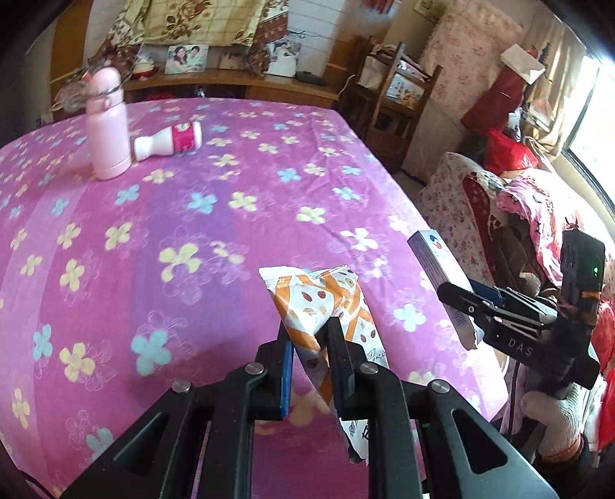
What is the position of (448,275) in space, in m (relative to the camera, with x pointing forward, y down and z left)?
(0.183, 0.010, -0.126)

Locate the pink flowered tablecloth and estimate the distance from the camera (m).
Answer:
[154,230], 0.218 m

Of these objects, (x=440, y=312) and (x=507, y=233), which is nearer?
(x=440, y=312)

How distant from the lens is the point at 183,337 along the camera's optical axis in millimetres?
167

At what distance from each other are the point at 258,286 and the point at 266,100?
1.323 meters

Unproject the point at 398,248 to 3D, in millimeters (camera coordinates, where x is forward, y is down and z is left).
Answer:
(314, -21, -128)

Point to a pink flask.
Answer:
(108, 127)

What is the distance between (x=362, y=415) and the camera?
0.208ft

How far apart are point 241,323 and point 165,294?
0.075 metres

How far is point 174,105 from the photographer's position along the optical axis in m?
0.447

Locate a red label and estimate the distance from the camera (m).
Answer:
[169, 140], 0.275 m

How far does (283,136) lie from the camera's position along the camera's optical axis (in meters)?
0.438

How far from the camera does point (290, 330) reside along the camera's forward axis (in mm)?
102

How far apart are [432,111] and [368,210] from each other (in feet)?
4.995

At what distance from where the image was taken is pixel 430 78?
1.000m

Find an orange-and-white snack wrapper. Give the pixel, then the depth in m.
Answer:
(319, 299), 0.119 m

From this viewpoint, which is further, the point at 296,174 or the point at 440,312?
the point at 296,174

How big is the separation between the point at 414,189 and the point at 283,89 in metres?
1.099

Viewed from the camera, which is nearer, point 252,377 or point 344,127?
point 252,377

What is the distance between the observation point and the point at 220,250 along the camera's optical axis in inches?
9.00

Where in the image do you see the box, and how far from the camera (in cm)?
(434, 261), 19.0 cm

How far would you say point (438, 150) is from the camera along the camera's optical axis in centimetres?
137.5
